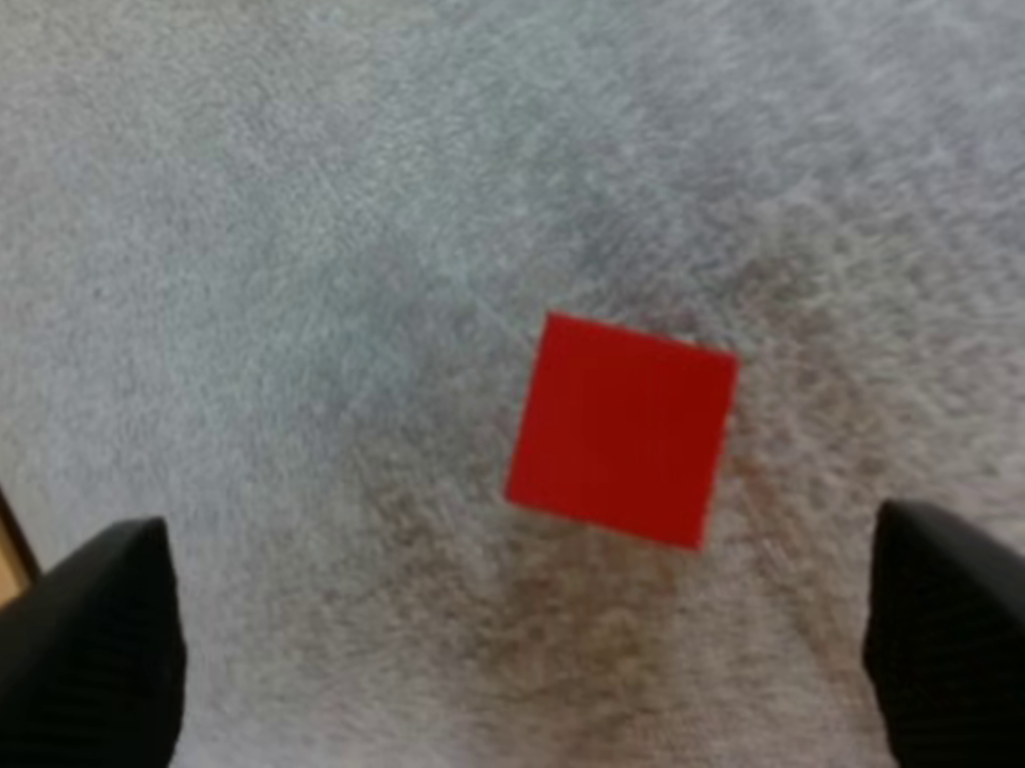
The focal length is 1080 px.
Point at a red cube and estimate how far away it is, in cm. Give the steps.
Pixel: (619, 426)
Opposite edges: (525, 407), (721, 453)
Apparent size = √((721 − 525)² + (453 − 407)²) = 201 px
Physical size ≈ 3.8 cm
Distance from the camera = focal length × physical size / apparent size = 1080 × 3.8 / 201 = 20.4 cm
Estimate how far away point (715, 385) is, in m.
0.21
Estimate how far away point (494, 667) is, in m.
0.24
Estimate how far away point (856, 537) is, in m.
0.24
